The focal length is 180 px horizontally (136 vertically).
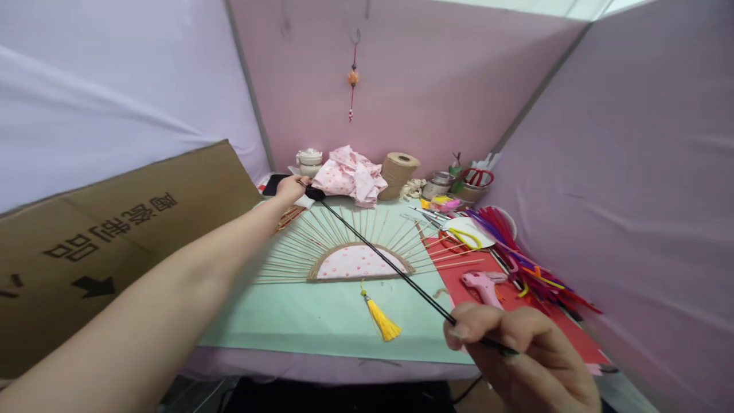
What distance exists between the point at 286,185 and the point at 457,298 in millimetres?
467

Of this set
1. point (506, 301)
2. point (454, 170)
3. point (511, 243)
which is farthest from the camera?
point (454, 170)

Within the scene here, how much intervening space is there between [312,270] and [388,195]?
1.337 ft

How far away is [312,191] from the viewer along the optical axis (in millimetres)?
588

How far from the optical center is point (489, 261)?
452 mm

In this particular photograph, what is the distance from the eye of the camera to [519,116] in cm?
51.9

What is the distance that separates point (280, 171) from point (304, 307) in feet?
1.91

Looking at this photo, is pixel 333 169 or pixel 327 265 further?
pixel 333 169

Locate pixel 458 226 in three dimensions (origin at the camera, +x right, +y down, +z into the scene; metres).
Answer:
(0.301, 0.079, 0.542)

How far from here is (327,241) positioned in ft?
1.47

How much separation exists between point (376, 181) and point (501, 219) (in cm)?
38.5

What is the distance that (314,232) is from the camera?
0.47 m

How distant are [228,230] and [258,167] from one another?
1.345 feet

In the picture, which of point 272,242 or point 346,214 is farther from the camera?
point 346,214

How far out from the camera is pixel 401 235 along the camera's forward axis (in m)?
0.49

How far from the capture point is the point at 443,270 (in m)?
0.41

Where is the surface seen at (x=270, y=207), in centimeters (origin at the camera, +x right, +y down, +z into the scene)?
(-16.5, 0.3, 34.2)

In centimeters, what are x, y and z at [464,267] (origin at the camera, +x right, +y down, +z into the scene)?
(25.2, 19.3, 42.5)

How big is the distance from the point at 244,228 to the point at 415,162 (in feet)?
1.64

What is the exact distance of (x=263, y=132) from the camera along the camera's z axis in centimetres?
59.8

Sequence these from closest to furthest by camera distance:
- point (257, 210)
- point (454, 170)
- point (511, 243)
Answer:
point (257, 210), point (511, 243), point (454, 170)

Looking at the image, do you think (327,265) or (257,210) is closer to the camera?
(257,210)

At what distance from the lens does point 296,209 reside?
0.55 metres
